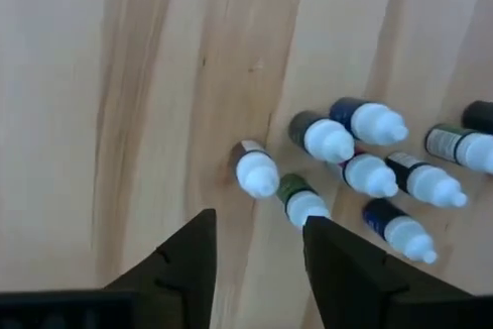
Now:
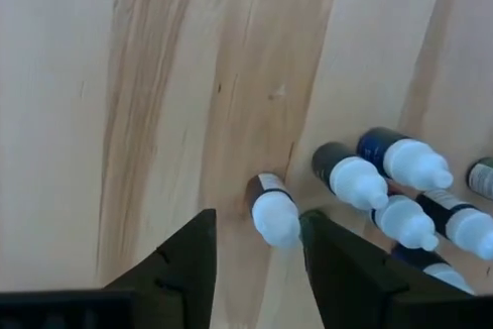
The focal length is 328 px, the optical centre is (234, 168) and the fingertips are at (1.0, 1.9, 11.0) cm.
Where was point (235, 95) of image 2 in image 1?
[218, 68]
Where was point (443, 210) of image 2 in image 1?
[403, 168]
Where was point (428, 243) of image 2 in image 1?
[389, 190]
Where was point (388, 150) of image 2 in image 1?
[355, 113]
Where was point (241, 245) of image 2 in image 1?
[227, 208]
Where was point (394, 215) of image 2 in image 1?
[361, 170]
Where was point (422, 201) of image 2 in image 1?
[387, 163]
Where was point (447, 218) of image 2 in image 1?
[407, 174]
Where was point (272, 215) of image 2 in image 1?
[254, 171]
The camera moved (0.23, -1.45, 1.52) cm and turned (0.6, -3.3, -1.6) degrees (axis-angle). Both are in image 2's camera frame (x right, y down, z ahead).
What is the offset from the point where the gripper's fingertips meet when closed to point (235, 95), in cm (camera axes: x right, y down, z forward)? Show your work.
In image 1: (218, 68)
Lens distortion: small
Corrected for the turn = (218, 68) rotated by (-0.6, 3.3, 1.6) degrees = (240, 72)
Disparity in y = 72 - 95 = -23 px
Pixels from centre = 72 - 168 = -96 px
Depth = (focal length · move down - pixels from centre · move ahead) / disparity = (328 · (-1.45) - (-96) · 1.52) / (-23) = (-475.6 - (-145.92)) / (-23) = -329.68 / (-23) = 14.3 cm
Right of the camera = (x - centre x) · depth / focal length = (235 - 234) · 14.3 / 328 = 0.0 cm
Down from the camera = (y - centre y) · depth / focal length = (95 - 168) · 14.3 / 328 = -3.2 cm
From the fingertips = (right, down, depth) - fingertips = (0.0, -3.2, 14.3) - (1.0, 1.9, 11.0) = (-1.0, -5.1, 3.3) cm
Between the fingers? no
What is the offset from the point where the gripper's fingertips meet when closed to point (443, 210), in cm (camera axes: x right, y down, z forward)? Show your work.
In image 1: (403, 168)
Lens distortion: small
Corrected for the turn = (403, 168) rotated by (-0.6, 3.3, 1.6) degrees = (428, 177)
Disparity in y = 177 - 210 = -33 px
Pixels from centre = 177 - 168 = 9 px
Depth = (focal length · move down - pixels from centre · move ahead) / disparity = (328 · (-1.45) - 9 · 1.52) / (-33) = (-475.6 - 13.68) / (-33) = -489.28 / (-33) = 14.8 cm
Right of the camera = (x - centre x) · depth / focal length = (443 - 234) · 14.8 / 328 = 9.4 cm
Down from the camera = (y - centre y) · depth / focal length = (210 - 168) · 14.8 / 328 = 1.9 cm
From the fingertips = (right, down, depth) - fingertips = (9.4, 1.9, 14.8) - (1.0, 1.9, 11.0) = (8.4, 0.0, 3.8) cm
Between the fingers? no
